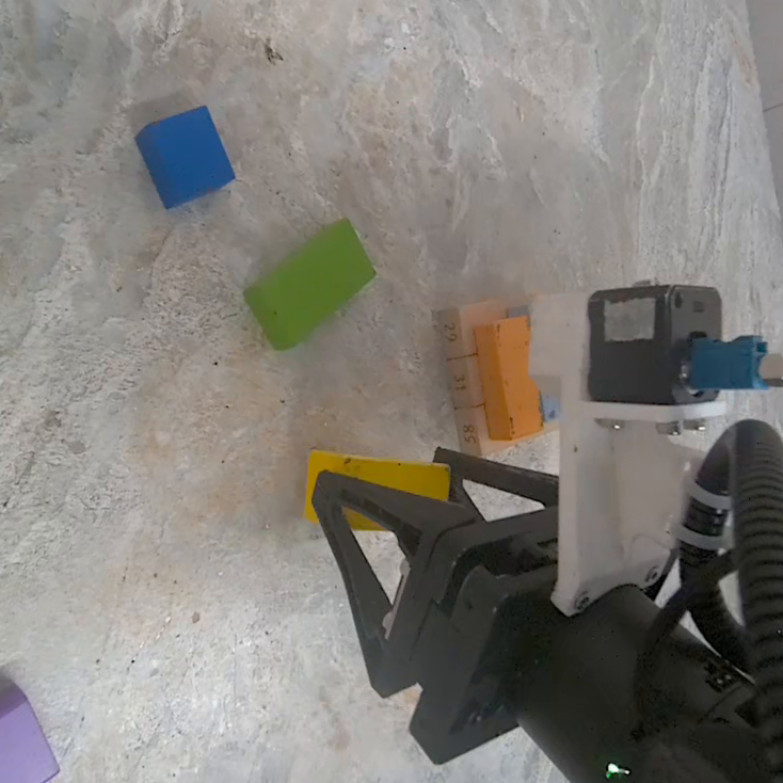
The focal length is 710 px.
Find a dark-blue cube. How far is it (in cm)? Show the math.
Location: (178, 145)
Edges: (149, 171), (221, 141)
Size in the image = √((221 - 149)² + (171 - 141)²) = 78 px
Real size ≈ 3.2 cm
Distance = focal length × real size / size in the image = 710 × 3.2 / 78 = 29.1 cm
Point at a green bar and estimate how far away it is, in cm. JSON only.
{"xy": [328, 270], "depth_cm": 32.5}
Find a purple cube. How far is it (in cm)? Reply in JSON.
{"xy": [0, 732], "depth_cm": 23.4}
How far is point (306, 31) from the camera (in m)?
0.347
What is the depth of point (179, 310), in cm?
29.8
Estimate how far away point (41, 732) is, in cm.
24.1
